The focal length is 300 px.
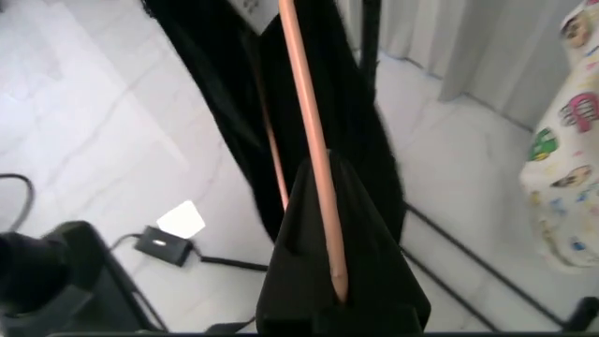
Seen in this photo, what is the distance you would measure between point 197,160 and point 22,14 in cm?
241.8

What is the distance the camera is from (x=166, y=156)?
4.614 ft

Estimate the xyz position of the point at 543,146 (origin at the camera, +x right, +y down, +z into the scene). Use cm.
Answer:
(37.1, -3.1, 44.8)

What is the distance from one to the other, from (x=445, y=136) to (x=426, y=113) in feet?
0.460

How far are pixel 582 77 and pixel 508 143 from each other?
0.883 metres

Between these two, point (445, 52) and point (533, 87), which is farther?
point (445, 52)

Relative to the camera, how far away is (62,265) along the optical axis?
388 mm

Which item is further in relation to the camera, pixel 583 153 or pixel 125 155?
pixel 125 155

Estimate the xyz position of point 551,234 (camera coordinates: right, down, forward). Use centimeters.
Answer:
(34.8, 9.2, 40.6)

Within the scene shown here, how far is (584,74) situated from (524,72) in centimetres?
82.7

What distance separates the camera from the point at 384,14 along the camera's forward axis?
1447 mm

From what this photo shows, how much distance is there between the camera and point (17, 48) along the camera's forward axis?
2.167m

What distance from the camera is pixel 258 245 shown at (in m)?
1.122

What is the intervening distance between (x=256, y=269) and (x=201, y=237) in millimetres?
261

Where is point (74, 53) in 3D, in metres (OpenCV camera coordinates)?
(-1.509, -0.768, 2.013)

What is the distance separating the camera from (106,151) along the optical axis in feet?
4.866

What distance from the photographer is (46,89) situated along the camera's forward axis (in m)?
1.836

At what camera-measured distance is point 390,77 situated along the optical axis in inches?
57.96

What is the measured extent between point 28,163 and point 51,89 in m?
0.571

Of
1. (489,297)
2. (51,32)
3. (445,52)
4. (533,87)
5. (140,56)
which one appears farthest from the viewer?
(51,32)

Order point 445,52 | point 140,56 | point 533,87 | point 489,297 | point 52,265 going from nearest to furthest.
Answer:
point 52,265 → point 489,297 → point 533,87 → point 445,52 → point 140,56

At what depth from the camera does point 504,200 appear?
1.075 metres
